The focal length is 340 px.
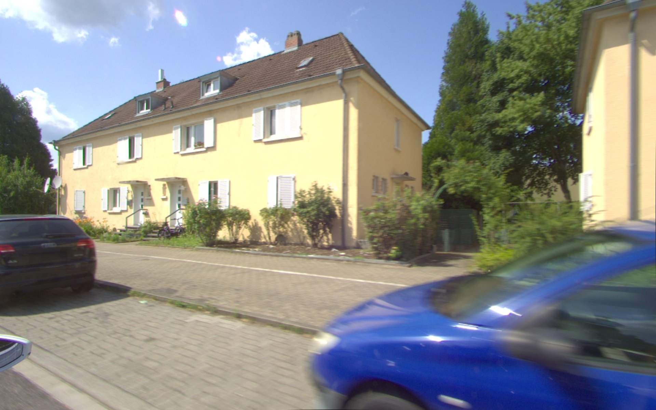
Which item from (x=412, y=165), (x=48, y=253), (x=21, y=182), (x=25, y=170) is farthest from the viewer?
(x=25, y=170)

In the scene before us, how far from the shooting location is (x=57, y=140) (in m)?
24.0

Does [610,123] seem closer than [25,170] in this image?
Yes

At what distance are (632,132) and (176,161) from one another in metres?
17.8

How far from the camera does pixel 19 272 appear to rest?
469 cm

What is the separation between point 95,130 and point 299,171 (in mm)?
17187

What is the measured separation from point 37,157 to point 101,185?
60.6 ft

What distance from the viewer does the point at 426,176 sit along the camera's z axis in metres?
21.2

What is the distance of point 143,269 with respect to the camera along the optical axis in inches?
324

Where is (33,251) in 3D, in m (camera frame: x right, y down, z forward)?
(-4.61, 0.60, 5.25)

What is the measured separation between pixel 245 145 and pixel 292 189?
3287 mm

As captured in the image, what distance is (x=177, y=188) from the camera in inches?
693

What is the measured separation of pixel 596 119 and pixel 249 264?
11273 millimetres

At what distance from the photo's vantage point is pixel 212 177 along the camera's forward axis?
52.2 feet

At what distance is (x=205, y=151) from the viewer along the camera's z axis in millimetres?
16161

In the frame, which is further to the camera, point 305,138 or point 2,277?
point 305,138

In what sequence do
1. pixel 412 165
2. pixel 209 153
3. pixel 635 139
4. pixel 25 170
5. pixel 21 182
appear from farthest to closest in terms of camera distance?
1. pixel 25 170
2. pixel 21 182
3. pixel 412 165
4. pixel 209 153
5. pixel 635 139

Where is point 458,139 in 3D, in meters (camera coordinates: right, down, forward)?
(7.94, -4.21, 20.48)

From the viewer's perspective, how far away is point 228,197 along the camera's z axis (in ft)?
50.0

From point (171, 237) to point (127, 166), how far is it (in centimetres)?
713

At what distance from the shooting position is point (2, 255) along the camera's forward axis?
462 centimetres

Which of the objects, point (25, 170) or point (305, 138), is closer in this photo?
point (305, 138)

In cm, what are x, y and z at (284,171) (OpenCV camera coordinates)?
(-178, -156, 1365)
